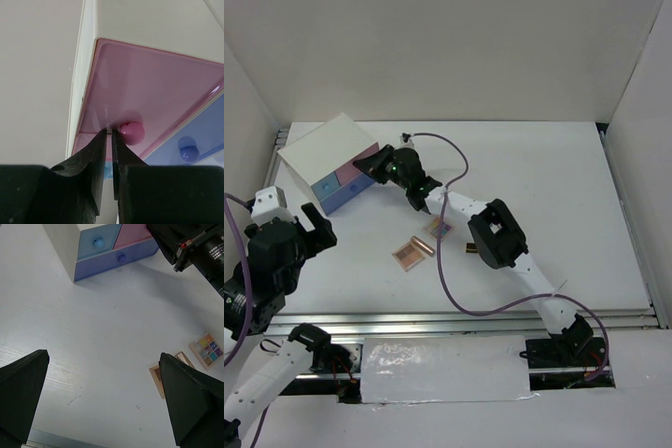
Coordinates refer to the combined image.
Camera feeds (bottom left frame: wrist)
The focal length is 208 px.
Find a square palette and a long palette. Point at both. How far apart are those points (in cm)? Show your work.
Square palette: at (207, 350), depth ≈ 47.7 cm
Long palette: at (155, 378), depth ≈ 42.5 cm
Offset in the image plane ≈ 14.1 cm
Depth offset = 47.7 − 42.5 = 5.2 cm
Straight-line distance = √(offset in the image plane² + depth offset²) = √(14.1² + 5.2²) = 15.0 cm
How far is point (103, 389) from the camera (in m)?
0.400
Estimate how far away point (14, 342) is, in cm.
38.6
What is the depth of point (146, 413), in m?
0.407
